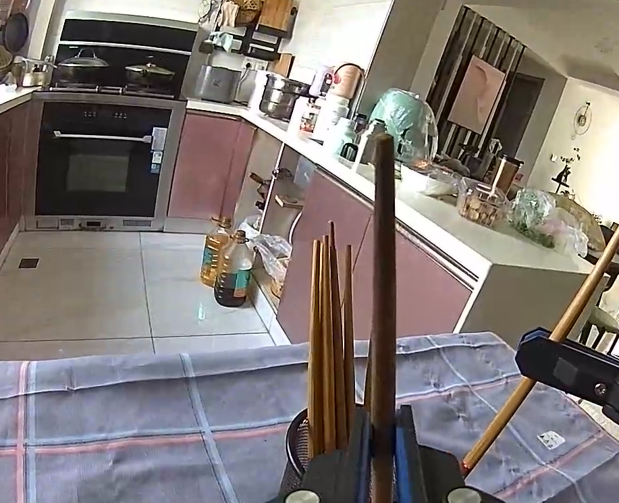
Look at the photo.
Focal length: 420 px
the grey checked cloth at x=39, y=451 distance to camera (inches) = 10.1
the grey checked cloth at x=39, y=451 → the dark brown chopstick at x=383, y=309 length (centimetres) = 31.5
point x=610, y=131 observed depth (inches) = 167.2
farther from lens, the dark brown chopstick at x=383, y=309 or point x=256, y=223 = point x=256, y=223
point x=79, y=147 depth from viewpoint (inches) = 78.3
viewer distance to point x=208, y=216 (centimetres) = 250.2
